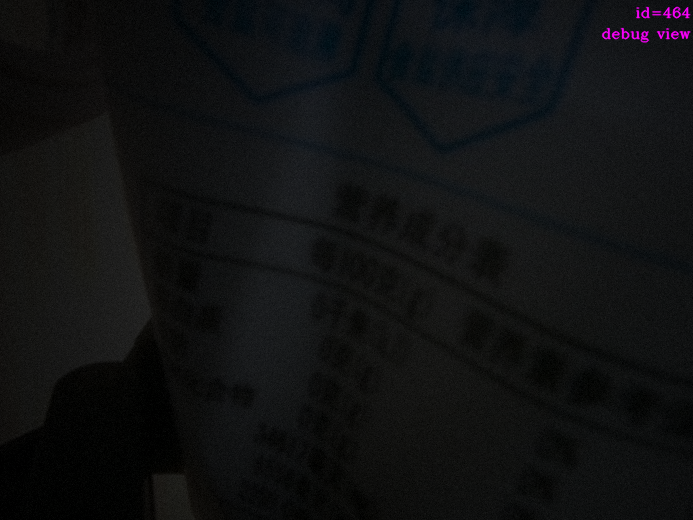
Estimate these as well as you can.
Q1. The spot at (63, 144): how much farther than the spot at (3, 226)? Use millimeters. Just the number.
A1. 34

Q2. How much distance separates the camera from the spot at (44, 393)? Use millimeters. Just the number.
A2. 144

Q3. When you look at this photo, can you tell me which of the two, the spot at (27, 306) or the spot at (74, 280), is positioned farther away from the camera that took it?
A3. spot at (74, 280)

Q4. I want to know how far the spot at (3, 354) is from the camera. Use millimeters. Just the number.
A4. 132

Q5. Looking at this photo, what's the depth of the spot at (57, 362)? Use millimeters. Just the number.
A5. 151

